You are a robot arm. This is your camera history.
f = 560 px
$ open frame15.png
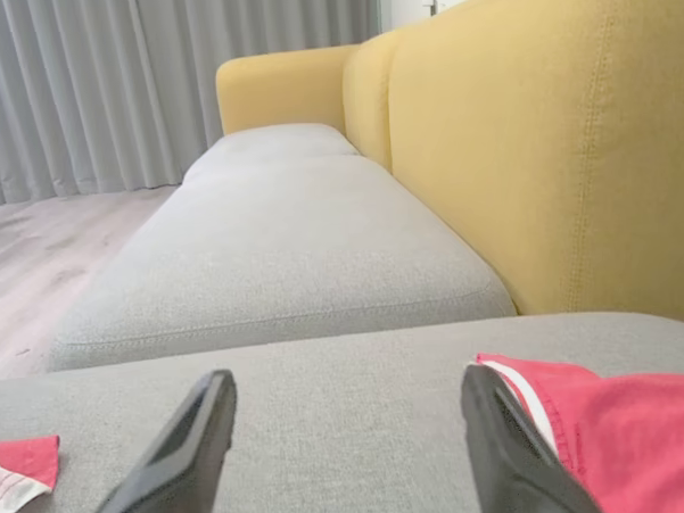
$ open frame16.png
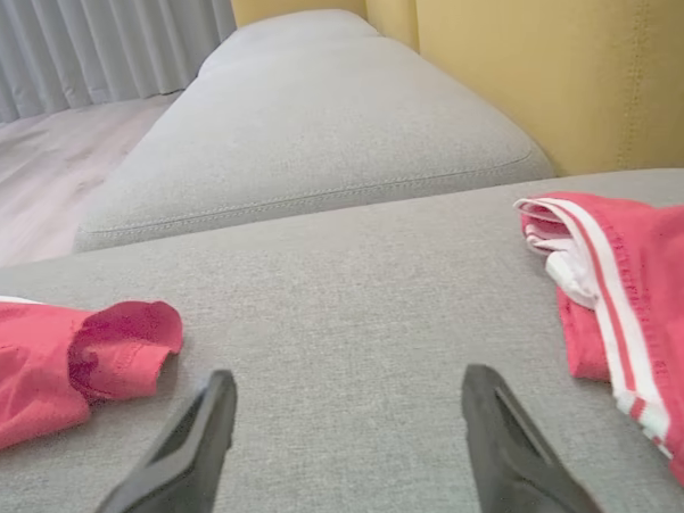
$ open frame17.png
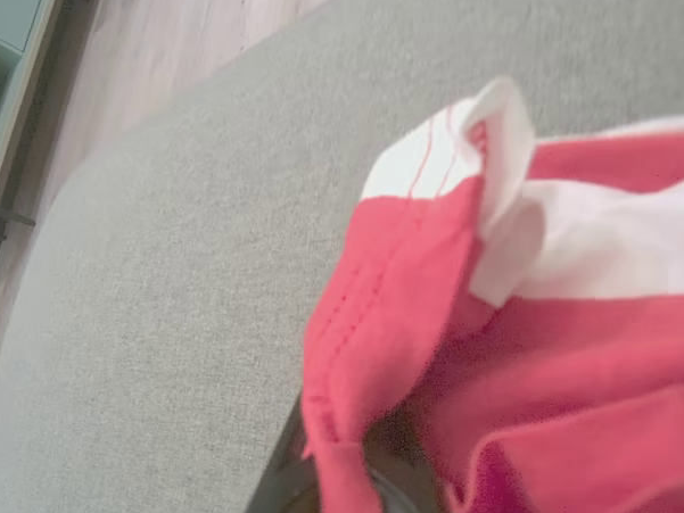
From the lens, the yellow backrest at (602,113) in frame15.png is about 56.6 centimetres away.
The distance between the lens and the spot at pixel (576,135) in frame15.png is 58.7 centimetres.
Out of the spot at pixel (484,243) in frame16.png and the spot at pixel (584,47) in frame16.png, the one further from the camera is the spot at pixel (584,47) in frame16.png.
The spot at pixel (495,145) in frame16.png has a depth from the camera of 65.8 centimetres.
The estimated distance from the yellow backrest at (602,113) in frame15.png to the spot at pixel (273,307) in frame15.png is 38.9 centimetres.
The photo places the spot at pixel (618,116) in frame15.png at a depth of 56.1 centimetres.
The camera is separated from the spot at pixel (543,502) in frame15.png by 7.2 centimetres.
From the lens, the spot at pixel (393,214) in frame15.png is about 90.6 centimetres away.
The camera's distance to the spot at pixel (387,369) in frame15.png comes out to 39.6 centimetres.
